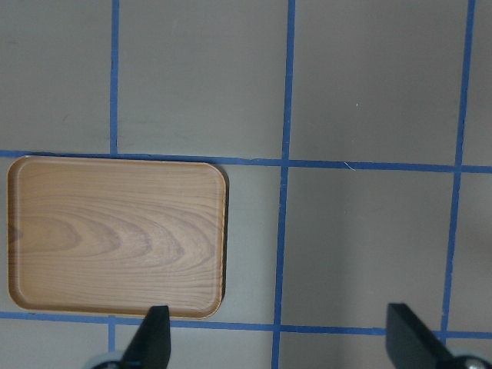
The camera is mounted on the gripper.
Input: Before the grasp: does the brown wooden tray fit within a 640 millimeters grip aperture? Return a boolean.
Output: true
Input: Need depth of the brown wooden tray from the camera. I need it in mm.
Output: 514 millimeters
